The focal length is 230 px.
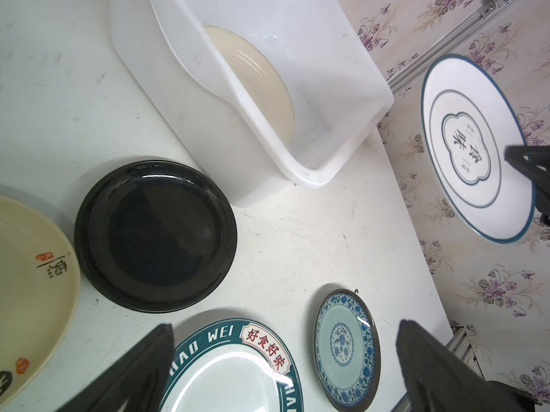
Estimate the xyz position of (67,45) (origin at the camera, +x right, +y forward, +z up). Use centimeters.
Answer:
(-22.8, 26.8, 16.6)

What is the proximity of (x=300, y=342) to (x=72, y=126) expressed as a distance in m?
0.351

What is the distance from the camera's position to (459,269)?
654mm

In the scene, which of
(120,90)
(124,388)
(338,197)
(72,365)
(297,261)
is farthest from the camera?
(338,197)

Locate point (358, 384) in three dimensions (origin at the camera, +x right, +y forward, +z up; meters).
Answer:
(0.125, 0.341, -0.249)

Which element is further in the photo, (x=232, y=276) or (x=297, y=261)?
(x=297, y=261)

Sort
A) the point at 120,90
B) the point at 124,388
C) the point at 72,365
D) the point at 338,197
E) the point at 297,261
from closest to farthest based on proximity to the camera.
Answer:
the point at 124,388
the point at 72,365
the point at 120,90
the point at 297,261
the point at 338,197

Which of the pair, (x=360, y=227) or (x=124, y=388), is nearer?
(x=124, y=388)

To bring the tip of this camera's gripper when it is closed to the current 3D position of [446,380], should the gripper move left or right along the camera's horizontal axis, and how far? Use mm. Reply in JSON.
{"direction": "right", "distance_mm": 46}

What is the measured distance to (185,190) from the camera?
281 mm

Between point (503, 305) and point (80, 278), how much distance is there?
874 mm

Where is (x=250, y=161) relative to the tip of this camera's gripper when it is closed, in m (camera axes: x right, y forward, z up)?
(-0.030, 0.147, 0.093)

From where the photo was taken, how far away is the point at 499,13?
1.869 feet

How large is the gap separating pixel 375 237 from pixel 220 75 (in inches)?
18.09

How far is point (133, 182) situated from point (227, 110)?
12.0 cm

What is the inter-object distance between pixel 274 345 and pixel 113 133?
289 millimetres

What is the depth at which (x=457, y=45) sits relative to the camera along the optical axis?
0.646 m

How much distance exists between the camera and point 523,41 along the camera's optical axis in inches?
21.55

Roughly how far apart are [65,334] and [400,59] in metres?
0.924

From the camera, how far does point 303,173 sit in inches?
7.97

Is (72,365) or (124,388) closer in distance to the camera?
(124,388)

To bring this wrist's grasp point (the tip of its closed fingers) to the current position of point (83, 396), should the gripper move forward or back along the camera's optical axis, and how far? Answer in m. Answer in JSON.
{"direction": "back", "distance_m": 0.030}

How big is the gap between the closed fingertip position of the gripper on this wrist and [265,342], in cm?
20.4

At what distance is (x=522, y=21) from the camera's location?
1.793 ft

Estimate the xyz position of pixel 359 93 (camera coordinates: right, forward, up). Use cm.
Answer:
(18.8, 50.0, 23.3)

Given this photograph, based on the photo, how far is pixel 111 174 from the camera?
23.3cm

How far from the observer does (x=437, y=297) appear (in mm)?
607
